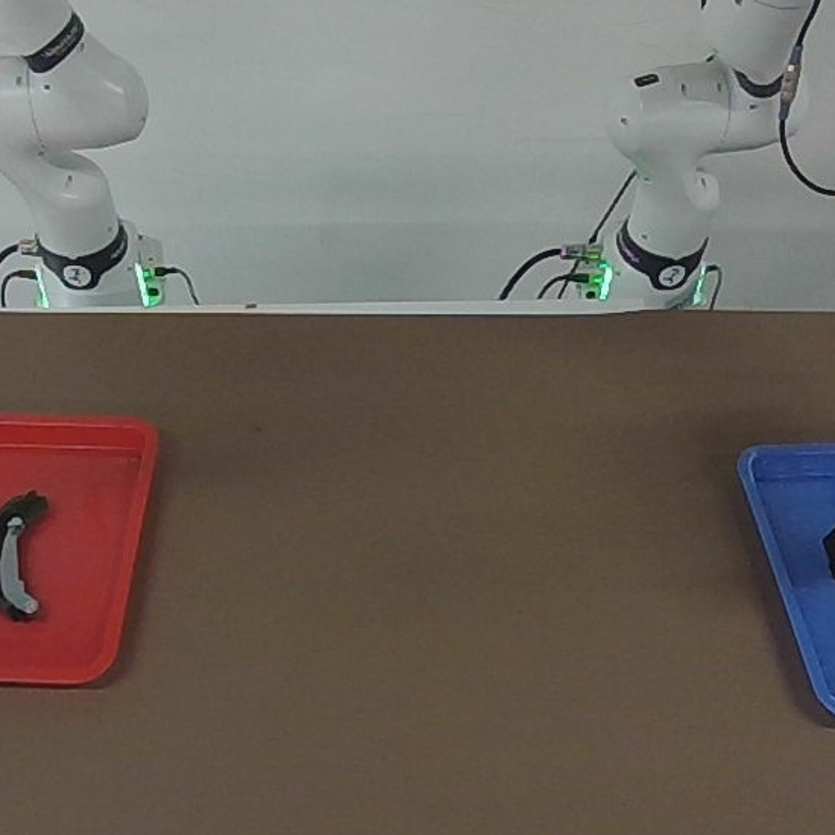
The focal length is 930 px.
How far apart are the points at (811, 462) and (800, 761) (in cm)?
36.2
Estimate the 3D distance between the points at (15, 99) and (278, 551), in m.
0.606
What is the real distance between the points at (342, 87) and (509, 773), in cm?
125.1
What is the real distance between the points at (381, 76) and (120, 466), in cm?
93.7
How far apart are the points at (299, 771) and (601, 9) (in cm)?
134.1
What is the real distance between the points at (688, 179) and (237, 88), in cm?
84.3
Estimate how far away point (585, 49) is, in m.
1.614
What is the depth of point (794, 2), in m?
0.954
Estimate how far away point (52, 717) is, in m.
0.909
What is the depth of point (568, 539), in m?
1.046
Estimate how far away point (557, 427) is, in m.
1.139
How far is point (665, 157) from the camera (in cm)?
114.3
